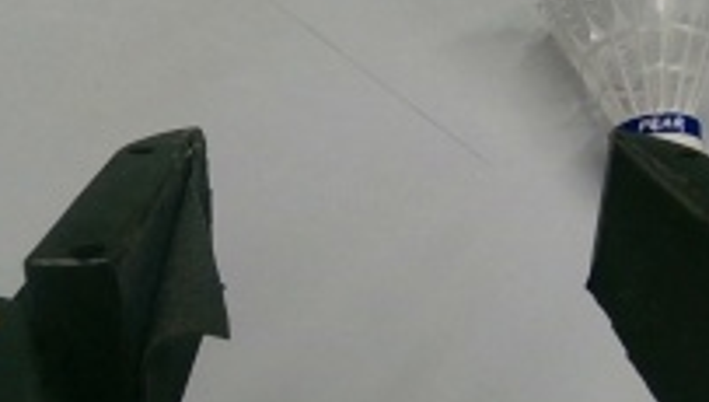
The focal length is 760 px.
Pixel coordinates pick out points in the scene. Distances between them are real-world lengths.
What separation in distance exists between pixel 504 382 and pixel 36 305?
5.09 inches

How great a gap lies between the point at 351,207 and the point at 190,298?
11.2 centimetres

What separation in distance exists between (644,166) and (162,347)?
64mm

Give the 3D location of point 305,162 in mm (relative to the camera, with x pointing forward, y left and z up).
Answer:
(213, 13, 11)

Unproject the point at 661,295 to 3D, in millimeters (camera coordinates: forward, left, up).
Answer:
(93, -38, -12)

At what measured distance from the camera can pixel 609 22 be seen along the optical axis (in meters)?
0.218

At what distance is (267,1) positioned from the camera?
25.2 cm

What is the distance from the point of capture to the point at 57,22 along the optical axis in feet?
0.755

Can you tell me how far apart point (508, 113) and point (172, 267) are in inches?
6.50

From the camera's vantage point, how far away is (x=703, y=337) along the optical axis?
85mm

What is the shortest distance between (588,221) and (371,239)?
0.213 feet

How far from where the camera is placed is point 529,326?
19.2 centimetres

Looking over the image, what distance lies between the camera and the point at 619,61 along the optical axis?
21.7cm

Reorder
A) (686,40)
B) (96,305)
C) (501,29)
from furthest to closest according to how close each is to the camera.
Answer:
(501,29), (686,40), (96,305)

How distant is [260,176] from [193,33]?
0.193ft

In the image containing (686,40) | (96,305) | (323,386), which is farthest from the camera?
(686,40)

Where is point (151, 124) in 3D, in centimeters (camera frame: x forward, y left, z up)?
(21.3, 5.6, 2.1)

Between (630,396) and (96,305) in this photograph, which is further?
(630,396)

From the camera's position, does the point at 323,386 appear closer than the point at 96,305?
No

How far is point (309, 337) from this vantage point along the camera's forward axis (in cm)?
18.0

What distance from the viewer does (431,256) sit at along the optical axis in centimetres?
20.0

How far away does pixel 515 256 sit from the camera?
0.673 feet

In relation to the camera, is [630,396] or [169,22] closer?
[630,396]
